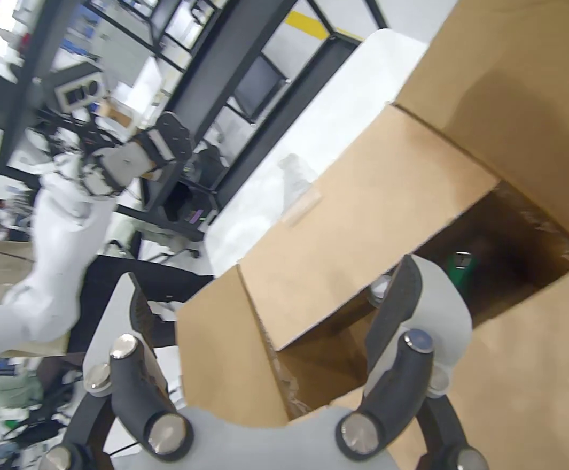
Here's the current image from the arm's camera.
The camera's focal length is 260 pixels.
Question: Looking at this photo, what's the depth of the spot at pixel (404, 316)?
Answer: Roughly 76 millimeters.

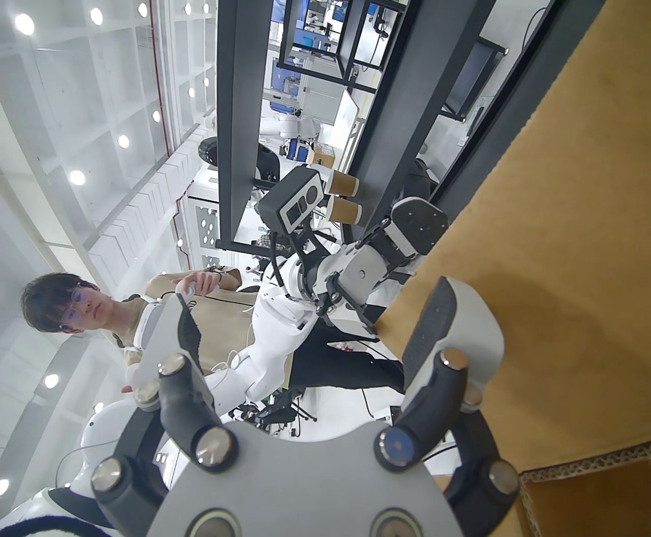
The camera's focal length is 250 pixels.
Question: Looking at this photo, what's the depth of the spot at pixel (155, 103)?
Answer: Roughly 4009 millimeters.

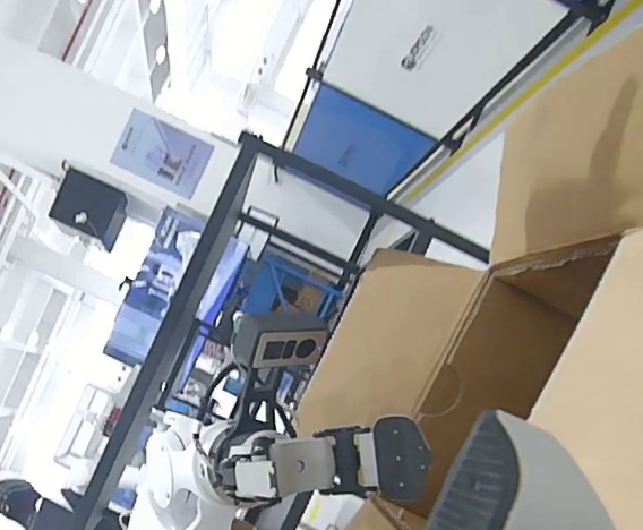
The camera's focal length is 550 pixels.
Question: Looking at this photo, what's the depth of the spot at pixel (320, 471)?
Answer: Roughly 381 millimeters.

